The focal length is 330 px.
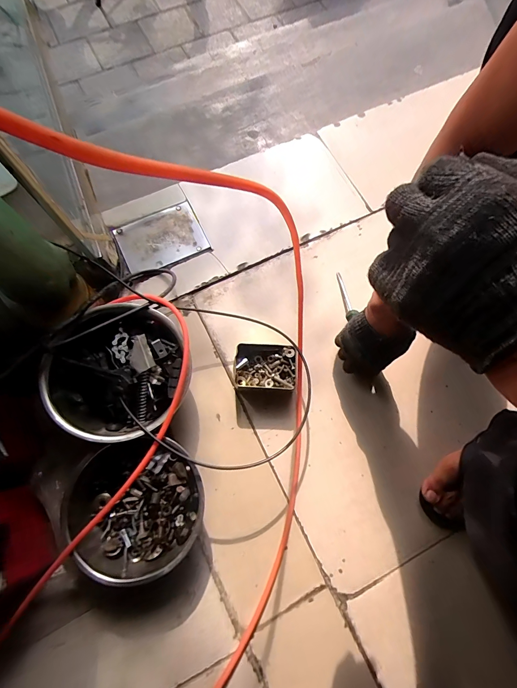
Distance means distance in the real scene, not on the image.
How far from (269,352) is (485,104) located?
1.403 ft

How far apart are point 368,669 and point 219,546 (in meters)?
0.287

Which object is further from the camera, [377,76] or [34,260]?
[377,76]

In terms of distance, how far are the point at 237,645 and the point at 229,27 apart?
222.5cm

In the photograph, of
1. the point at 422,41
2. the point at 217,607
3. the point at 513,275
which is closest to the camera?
the point at 513,275

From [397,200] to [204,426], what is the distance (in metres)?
0.493

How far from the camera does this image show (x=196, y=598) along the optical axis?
1.704ft

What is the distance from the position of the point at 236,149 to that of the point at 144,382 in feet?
1.991

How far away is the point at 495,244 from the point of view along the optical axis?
172mm

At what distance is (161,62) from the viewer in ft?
4.930

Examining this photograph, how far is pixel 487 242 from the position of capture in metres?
0.173

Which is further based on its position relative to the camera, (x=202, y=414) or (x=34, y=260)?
(x=202, y=414)

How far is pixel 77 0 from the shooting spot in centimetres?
152.2

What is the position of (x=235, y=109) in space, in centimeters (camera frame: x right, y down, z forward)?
(-5.8, -60.0, 83.8)

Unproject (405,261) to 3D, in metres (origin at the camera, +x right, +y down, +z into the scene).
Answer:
(0.096, -0.054, 0.214)

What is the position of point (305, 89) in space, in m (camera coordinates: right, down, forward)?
(0.125, -0.683, 0.878)

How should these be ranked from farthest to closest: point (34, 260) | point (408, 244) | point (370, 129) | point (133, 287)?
1. point (370, 129)
2. point (133, 287)
3. point (34, 260)
4. point (408, 244)

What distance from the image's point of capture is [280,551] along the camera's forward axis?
1.784 ft

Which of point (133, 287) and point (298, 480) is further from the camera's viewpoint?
point (133, 287)

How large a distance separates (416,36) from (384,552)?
132.4 centimetres

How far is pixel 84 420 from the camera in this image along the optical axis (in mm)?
547

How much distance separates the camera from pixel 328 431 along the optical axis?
60.0cm

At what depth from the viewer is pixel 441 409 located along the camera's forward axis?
1.987 feet
